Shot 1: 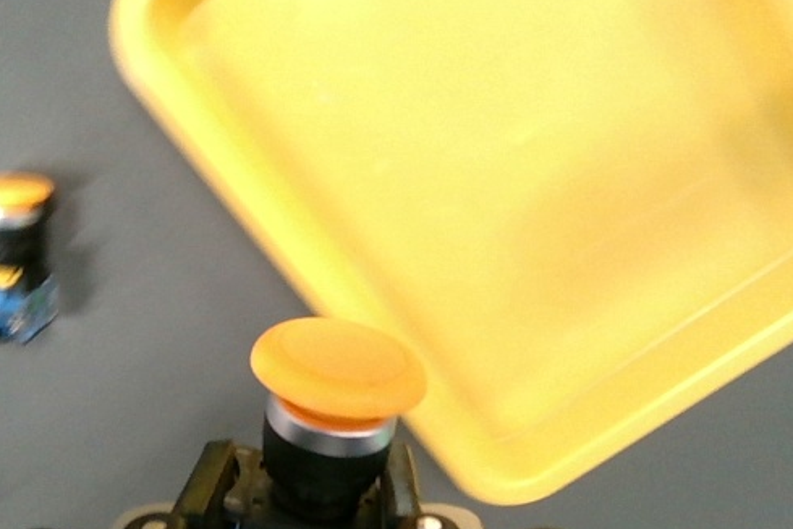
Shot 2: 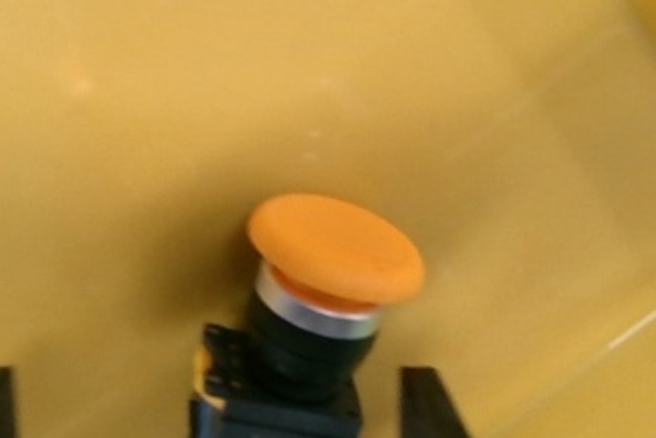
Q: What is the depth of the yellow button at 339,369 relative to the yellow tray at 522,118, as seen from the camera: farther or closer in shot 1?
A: closer
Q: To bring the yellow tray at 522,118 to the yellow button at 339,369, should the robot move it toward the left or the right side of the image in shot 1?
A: left
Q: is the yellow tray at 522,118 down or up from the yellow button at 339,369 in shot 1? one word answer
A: up
